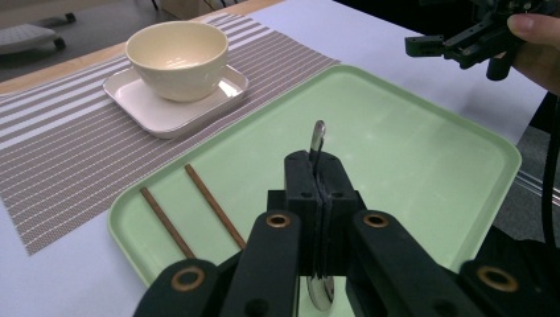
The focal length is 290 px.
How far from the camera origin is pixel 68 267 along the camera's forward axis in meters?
0.233

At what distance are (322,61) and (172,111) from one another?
24.8 centimetres

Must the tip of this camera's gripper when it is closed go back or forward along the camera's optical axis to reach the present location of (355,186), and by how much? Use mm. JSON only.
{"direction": "forward", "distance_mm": 183}

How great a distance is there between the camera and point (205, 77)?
335mm

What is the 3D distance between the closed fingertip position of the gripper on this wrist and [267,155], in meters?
0.208

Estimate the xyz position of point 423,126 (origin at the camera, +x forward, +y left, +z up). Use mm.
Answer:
(363, -181, 41)

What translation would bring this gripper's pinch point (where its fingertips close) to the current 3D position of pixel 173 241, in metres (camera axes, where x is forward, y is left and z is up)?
(0.136, 0.103, -0.065)

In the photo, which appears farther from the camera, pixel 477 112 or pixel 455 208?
pixel 477 112

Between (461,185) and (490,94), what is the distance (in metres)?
0.206

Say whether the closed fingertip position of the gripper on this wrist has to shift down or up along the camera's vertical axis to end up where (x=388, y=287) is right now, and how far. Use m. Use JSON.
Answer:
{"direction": "down", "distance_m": 0.017}

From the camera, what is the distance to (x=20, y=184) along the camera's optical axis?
284 millimetres

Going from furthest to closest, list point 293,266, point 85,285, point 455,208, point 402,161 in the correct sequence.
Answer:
point 402,161
point 455,208
point 85,285
point 293,266

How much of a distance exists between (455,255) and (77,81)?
501 millimetres

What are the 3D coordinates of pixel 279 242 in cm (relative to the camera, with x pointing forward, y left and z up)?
(6.4, 0.0, -1.9)

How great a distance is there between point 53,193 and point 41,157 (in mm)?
58

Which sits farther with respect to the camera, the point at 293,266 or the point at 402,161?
the point at 402,161

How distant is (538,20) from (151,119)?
1.361ft

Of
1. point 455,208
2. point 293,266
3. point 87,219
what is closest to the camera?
point 293,266

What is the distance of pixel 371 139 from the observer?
0.343 meters

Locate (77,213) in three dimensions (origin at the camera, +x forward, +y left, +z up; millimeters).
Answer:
(265, 190, -51)

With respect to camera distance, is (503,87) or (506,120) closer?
(506,120)

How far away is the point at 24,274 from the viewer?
0.749 feet

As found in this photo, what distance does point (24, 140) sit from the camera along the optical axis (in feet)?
1.057

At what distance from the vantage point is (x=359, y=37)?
52.2cm

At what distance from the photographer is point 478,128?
34.9cm

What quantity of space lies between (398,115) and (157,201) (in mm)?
306

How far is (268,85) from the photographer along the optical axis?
41.2 centimetres
